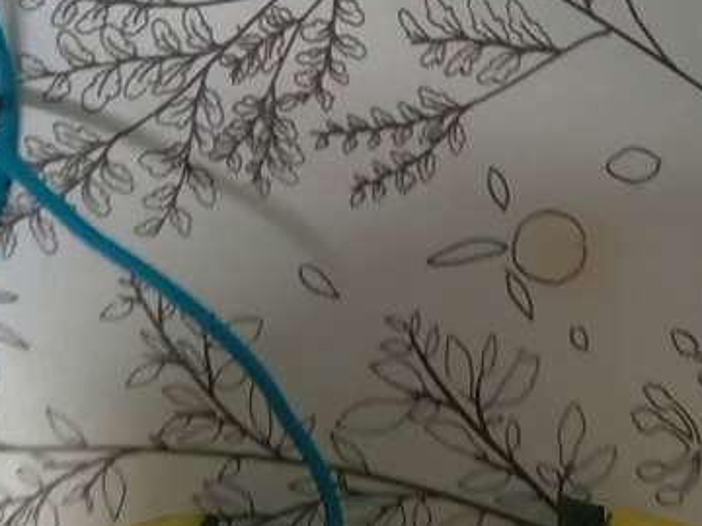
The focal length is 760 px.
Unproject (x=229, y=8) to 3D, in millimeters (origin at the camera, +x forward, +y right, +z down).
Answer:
(86, -14, -29)

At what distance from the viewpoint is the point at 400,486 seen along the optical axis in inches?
3.70

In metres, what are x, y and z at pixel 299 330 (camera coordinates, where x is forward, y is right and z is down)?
(0.091, -0.006, 0.008)

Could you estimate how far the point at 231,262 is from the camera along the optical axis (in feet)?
0.296

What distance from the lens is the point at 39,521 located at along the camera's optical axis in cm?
9.5

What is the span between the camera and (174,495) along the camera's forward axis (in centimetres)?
9.4

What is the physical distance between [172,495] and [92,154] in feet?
0.138

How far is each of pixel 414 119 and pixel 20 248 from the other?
0.158 feet

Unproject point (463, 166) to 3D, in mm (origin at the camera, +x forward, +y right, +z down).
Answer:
(89, 13, -11)

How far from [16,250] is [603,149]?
0.070 m

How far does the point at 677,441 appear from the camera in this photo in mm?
93

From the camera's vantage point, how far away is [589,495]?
94 millimetres

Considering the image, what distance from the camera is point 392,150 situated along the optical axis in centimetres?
8.8

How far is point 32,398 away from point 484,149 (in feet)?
0.202

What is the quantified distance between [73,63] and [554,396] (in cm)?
6.9

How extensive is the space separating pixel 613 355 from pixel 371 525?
0.036 meters

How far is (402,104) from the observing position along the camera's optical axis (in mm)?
88

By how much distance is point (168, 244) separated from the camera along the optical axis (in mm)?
90
